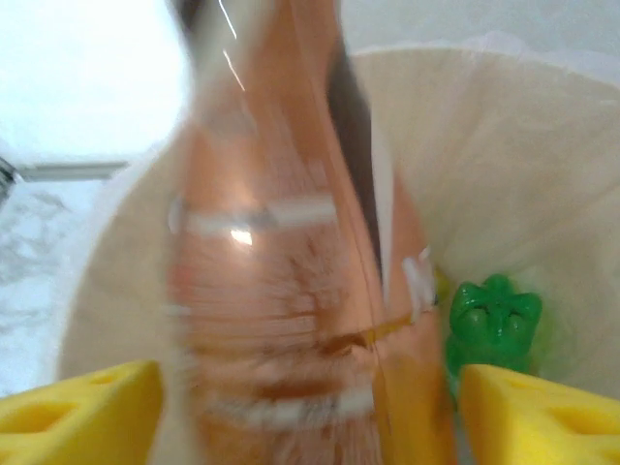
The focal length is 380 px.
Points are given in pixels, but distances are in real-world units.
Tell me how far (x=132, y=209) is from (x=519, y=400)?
16.7 cm

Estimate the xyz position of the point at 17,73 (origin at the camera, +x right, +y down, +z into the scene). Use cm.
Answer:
(-37.1, -20.7, 48.1)

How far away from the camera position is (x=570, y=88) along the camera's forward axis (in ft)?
0.55

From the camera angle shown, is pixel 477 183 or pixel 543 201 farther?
pixel 477 183

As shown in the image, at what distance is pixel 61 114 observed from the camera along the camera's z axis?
1.776 ft

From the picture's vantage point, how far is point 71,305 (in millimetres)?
151

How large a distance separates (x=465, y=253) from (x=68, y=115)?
22.02 inches

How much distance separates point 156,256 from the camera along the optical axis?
7.49 inches

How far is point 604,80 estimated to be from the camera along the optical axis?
0.16 metres

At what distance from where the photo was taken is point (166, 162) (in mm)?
183

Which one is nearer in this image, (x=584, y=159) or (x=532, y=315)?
(x=584, y=159)

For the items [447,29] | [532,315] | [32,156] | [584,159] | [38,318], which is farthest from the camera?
[32,156]

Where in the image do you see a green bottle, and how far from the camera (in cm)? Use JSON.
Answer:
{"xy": [494, 320], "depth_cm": 26.2}

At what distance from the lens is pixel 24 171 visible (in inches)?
26.00

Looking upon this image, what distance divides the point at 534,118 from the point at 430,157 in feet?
0.21

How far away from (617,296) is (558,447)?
0.580 feet

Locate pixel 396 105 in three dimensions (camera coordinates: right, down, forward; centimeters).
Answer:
(4.8, -7.2, 21.1)

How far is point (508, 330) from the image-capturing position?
0.845 feet
